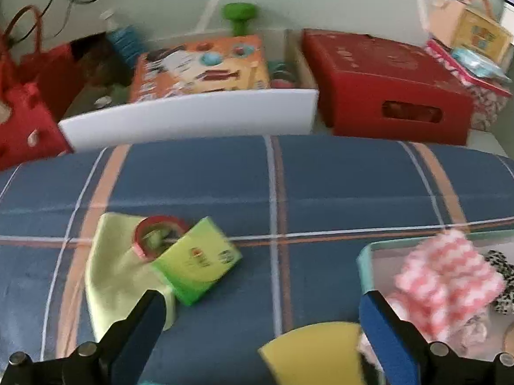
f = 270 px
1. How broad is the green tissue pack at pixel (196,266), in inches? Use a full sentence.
A gripper closing on the green tissue pack at pixel (196,266) needs an opening of about 2.5 in.
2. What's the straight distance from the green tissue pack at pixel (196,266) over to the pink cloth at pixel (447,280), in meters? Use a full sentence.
The straight-line distance between the green tissue pack at pixel (196,266) and the pink cloth at pixel (447,280) is 0.211 m.
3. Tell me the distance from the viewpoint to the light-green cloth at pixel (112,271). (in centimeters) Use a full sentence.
From the lens, the light-green cloth at pixel (112,271) is about 22.8 cm away.
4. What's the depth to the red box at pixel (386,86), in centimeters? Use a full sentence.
The red box at pixel (386,86) has a depth from the camera of 38.5 cm.
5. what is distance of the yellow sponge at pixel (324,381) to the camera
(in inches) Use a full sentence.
The estimated depth of the yellow sponge at pixel (324,381) from the camera is 5.9 in.
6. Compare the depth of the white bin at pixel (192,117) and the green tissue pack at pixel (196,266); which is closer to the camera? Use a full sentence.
Measured from the camera, the closer of the white bin at pixel (192,117) and the green tissue pack at pixel (196,266) is the green tissue pack.
